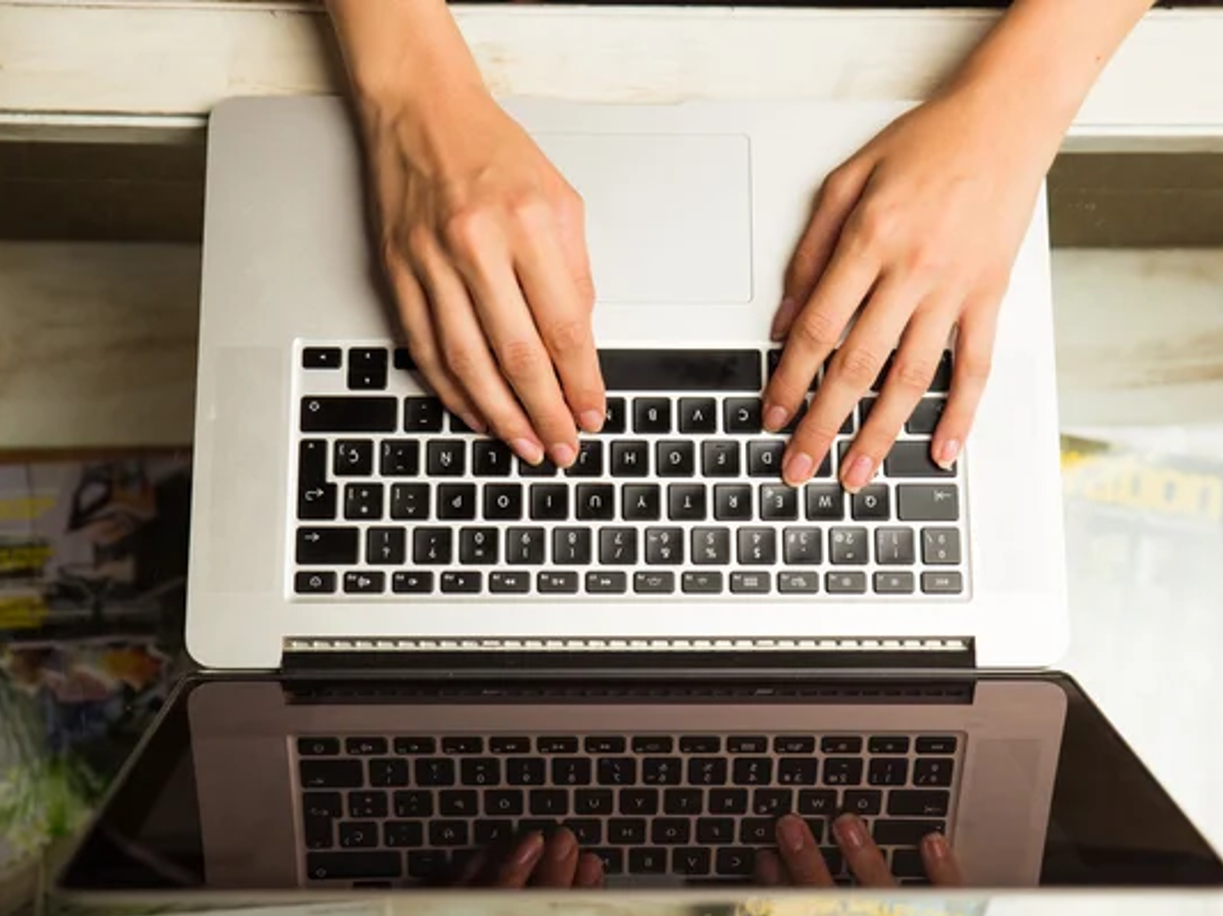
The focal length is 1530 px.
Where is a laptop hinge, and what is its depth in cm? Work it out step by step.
Location: (627, 653)
Opposite edges: (283, 660), (971, 653)
Apparent size = √((971 - 283)² + (660 - 653)²) = 688 px
Physical size ≈ 26.6 cm
Distance = focal length × physical size / apparent size = 1530 × 26.6 / 688 = 59.2 cm
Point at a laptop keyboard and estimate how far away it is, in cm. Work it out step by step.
Location: (616, 492)
Opposite edges: (299, 478), (964, 510)
Apparent size = √((964 - 299)² + (510 - 478)²) = 666 px
Physical size ≈ 25.8 cm
Distance = focal length × physical size / apparent size = 1530 × 25.8 / 666 = 59.3 cm
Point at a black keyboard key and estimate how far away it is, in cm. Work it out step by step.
Location: (680, 370)
Opposite edges: (600, 368), (760, 373)
Apparent size = √((760 - 600)² + (373 - 368)²) = 160 px
Physical size ≈ 6.3 cm
Distance = focal length × physical size / apparent size = 1530 × 6.3 / 160 = 60.2 cm
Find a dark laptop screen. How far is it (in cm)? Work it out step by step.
Location: (639, 786)
Opposite edges: (115, 795), (1162, 795)
Apparent size = 1162 - 115 = 1047 px
Physical size ≈ 37.4 cm
Distance = focal length × physical size / apparent size = 1530 × 37.4 / 1047 = 54.7 cm
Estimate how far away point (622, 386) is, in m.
0.598
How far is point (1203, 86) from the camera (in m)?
0.626
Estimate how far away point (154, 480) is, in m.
0.691
